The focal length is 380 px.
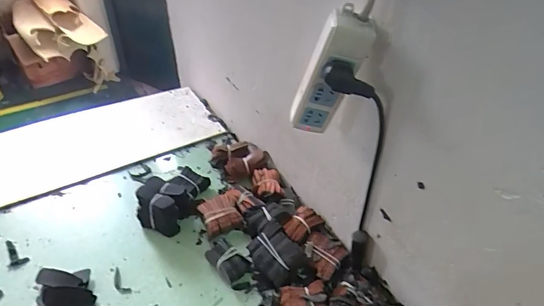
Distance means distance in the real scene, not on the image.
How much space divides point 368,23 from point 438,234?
259 millimetres

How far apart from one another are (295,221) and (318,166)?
0.105 meters

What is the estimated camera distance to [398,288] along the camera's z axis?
554 mm

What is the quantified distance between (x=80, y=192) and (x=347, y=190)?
495 millimetres

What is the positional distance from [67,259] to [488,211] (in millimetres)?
593

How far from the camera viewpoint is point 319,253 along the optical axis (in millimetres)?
622

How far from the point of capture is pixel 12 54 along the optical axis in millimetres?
1938

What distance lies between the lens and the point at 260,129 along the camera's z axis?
2.537 feet

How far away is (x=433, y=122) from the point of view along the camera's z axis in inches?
15.70

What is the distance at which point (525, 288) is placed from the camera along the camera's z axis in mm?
371

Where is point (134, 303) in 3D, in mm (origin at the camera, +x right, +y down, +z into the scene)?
(-202, 222, 571)

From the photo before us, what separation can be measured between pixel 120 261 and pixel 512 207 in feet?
1.822

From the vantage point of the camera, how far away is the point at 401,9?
0.380 metres

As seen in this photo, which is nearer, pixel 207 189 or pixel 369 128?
pixel 369 128

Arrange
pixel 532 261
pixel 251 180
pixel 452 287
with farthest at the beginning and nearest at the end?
pixel 251 180
pixel 452 287
pixel 532 261

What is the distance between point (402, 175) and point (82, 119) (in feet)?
2.353

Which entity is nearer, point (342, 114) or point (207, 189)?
point (342, 114)

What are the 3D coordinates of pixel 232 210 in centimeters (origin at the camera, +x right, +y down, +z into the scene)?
(-6.9, 10.2, 67.2)

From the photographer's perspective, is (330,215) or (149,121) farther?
(149,121)

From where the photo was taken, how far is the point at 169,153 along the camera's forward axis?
0.816m

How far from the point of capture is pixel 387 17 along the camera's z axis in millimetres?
392

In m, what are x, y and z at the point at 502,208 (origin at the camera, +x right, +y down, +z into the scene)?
(0.226, 0.054, 0.360)

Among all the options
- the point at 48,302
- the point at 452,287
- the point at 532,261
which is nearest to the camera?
the point at 532,261
